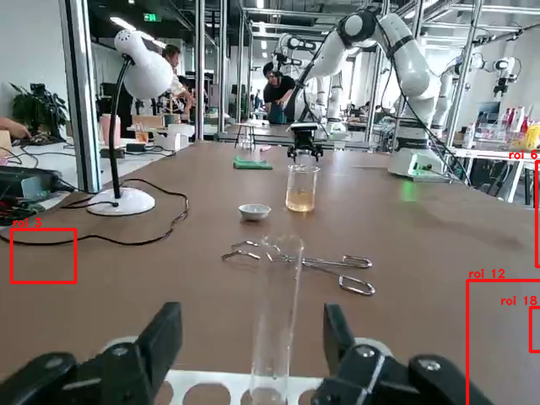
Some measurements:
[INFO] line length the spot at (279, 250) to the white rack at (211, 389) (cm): 8.2
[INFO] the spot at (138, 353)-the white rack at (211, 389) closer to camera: spot at (138, 353)
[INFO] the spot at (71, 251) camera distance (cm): 50.5
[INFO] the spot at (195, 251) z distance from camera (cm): 53.6
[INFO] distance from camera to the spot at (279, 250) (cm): 15.3
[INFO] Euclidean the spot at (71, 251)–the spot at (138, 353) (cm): 48.6
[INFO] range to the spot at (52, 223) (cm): 60.4
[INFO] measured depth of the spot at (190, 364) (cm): 30.3
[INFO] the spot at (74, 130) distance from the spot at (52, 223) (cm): 25.4
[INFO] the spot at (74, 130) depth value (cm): 74.3
